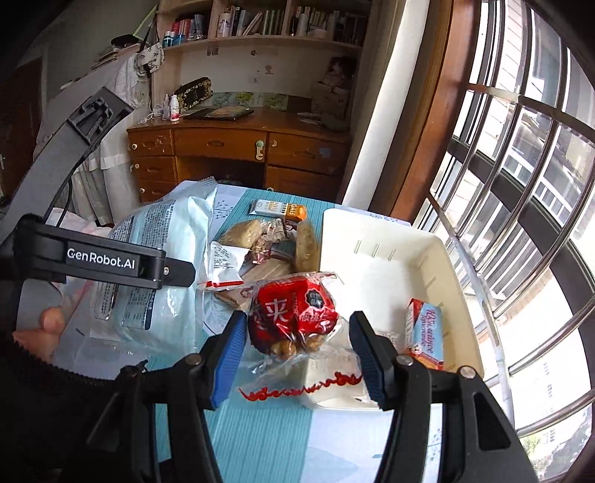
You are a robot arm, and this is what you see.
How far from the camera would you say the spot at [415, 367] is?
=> 6.7 cm
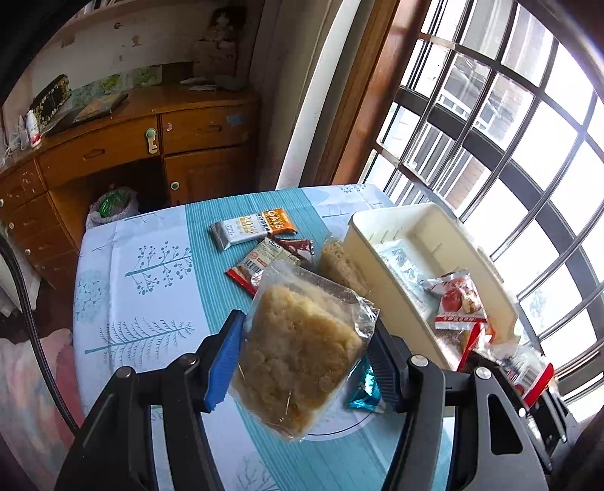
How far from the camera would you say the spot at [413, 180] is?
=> 54.2 cm
